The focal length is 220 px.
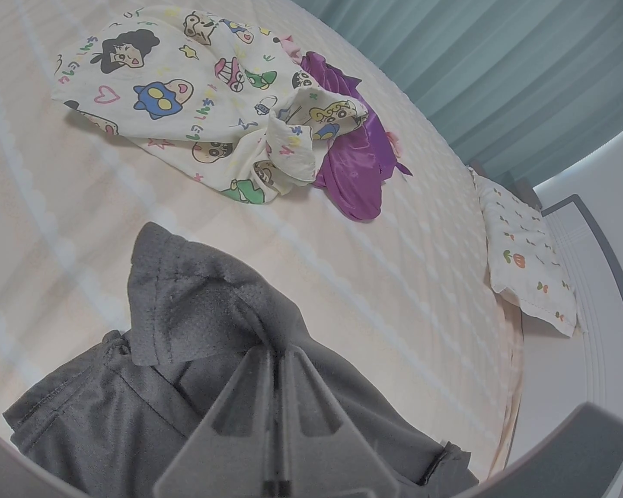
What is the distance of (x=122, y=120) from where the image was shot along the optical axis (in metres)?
0.13

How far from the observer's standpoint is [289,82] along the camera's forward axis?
0.24 meters

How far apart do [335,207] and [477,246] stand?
0.53m

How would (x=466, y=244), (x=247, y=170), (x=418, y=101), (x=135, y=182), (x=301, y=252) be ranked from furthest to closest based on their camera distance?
(x=418, y=101) → (x=466, y=244) → (x=301, y=252) → (x=247, y=170) → (x=135, y=182)

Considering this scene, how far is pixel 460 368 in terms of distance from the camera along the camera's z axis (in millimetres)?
337

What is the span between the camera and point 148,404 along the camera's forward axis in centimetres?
10.1

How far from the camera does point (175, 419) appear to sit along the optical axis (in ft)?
0.35

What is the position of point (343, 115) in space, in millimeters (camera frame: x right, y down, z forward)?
(35, -131, 201)

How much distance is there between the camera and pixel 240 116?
0.20 meters

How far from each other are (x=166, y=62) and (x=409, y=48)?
1.40 m

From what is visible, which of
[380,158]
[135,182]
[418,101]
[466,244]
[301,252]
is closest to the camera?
[135,182]

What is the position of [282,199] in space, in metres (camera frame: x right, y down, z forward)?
(-0.031, -0.052, 0.232)

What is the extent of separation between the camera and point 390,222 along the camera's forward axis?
0.34 meters

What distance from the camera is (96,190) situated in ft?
0.41

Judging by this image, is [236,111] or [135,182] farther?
[236,111]

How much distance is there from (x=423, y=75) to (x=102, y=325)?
156.9 centimetres

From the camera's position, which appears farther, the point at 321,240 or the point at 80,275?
the point at 321,240

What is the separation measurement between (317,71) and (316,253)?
0.26 m

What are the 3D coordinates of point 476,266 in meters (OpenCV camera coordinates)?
(0.428, 0.049, 0.521)

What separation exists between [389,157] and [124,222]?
0.33m

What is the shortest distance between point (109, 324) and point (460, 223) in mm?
695

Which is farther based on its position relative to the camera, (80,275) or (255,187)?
(255,187)

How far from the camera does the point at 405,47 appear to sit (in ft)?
3.06
